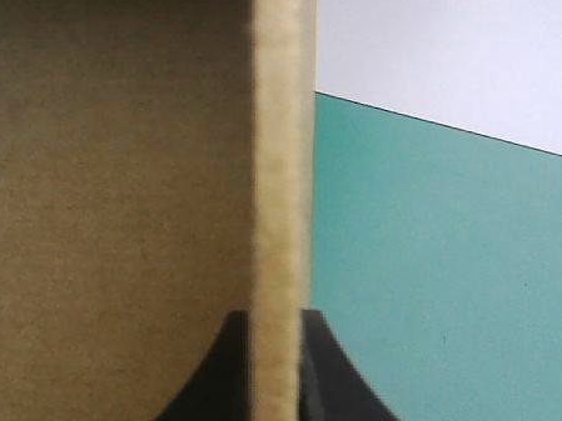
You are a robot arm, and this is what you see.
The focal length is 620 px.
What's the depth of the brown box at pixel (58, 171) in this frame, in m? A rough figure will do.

0.19 m.

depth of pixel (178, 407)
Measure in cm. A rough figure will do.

8 cm.

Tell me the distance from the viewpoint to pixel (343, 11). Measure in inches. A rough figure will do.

26 in.

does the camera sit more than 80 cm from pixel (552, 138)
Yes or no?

No.

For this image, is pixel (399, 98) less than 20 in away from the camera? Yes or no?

No.

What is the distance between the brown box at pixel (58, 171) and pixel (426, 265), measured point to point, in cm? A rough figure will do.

40 cm.

